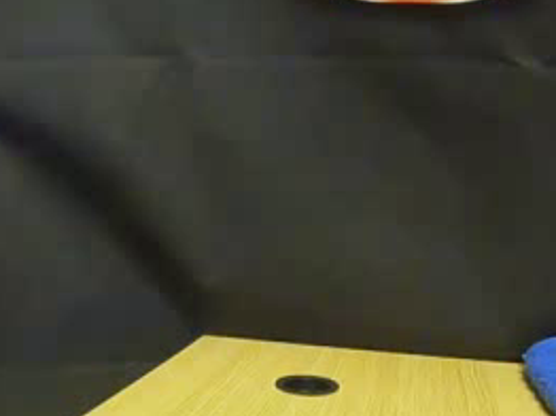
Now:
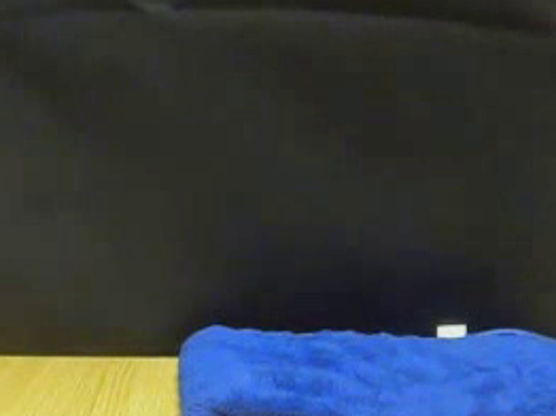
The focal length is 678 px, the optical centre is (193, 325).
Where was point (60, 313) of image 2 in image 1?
[425, 315]
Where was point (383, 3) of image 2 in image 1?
out of view
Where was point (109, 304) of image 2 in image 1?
[468, 311]
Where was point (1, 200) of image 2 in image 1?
[388, 214]
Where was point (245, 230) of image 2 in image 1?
out of view
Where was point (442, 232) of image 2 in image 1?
out of view
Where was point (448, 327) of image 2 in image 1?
out of view
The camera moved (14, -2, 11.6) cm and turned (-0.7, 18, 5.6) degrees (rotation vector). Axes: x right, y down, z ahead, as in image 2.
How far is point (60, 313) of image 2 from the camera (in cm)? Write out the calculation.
In image 1: (425, 315)
Lens distortion: too large to triangulate
Depth ~ 61.3 cm
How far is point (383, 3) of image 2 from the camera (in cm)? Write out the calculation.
In image 1: out of view, so can't triangulate
Depth ~ 49.0 cm
